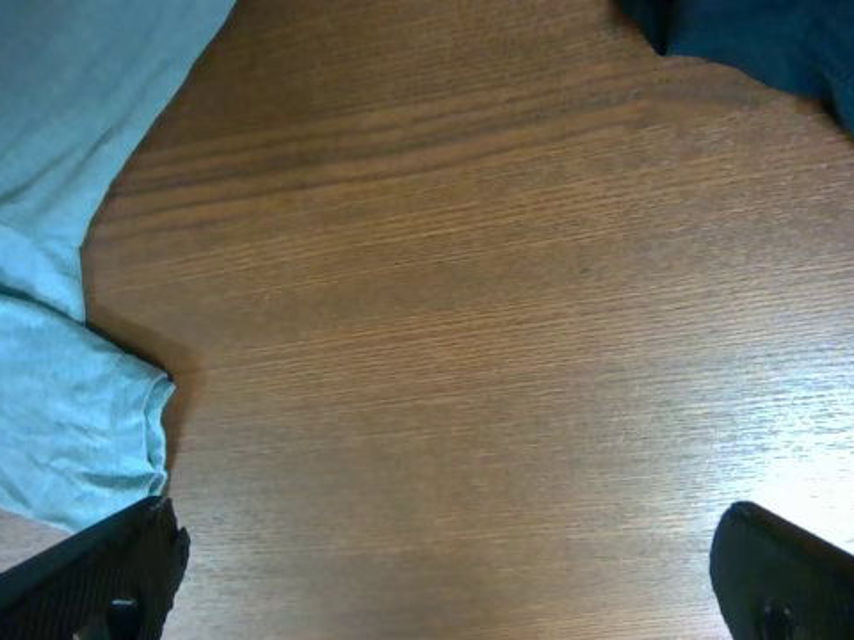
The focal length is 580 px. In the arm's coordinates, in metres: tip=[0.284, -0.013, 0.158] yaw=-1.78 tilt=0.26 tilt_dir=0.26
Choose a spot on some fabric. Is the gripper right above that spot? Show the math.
Fabric: at (31, 86)
Where the gripper would land: (494, 324)
Error right in the picture ≈ -0.216 m
Error up in the picture ≈ 0.106 m
Picture right, in the arm's axes = (cos(yaw), sin(yaw)) = (cos(-1.78), sin(-1.78)) = (-0.208, -0.978)
Picture up, in the arm's axes = (-sin(yaw), cos(yaw)) = (0.978, -0.208)
Move = error right × picture right + error up × picture up = -0.216 × (-0.208, -0.978) + 0.106 × (0.978, -0.208) = (0.149, 0.189) m
New position = tip + move = (0.284, -0.013) + (0.149, 0.189) = (0.433, 0.176) m
Distance to move = √(0.149² + 0.189²) = 0.241 m
Lined up (within 0.02 m)? 0.241 ≥ 0.02, so no
